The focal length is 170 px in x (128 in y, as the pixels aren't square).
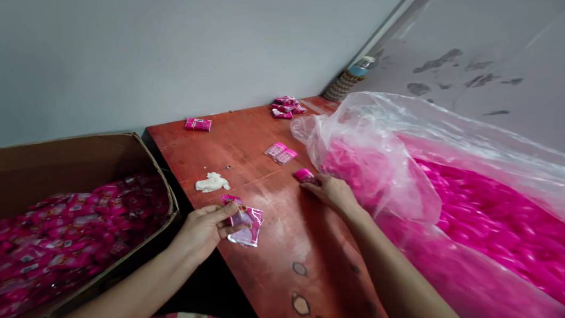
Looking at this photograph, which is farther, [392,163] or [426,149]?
[426,149]

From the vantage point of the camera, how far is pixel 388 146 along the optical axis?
1.417 ft

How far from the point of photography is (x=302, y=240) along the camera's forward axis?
360 mm

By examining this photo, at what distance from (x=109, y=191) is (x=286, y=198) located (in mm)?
563

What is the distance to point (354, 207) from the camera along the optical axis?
0.347 metres

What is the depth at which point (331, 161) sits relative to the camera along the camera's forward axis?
1.641 ft

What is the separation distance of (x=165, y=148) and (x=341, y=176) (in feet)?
1.503

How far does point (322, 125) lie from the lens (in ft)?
1.574

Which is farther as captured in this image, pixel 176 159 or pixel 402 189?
pixel 402 189

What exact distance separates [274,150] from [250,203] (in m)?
0.200

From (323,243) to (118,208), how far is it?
1.847ft

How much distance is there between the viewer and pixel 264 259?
1.014 feet

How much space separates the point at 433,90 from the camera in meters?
0.734

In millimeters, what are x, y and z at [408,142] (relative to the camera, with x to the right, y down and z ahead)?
(345, -70, 573)

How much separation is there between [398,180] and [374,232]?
15.8 centimetres

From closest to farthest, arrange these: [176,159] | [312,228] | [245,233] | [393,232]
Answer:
[245,233], [176,159], [312,228], [393,232]

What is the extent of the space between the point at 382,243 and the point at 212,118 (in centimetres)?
52.7

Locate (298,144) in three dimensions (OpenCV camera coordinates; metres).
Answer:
(0.046, -0.062, 0.547)

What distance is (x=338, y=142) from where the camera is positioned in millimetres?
449

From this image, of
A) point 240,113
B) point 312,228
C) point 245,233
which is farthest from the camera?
point 240,113

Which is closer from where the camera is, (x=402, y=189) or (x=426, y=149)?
(x=402, y=189)

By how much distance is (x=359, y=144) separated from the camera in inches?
17.13

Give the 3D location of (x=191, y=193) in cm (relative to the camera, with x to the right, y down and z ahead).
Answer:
(-18.8, 9.6, 32.2)
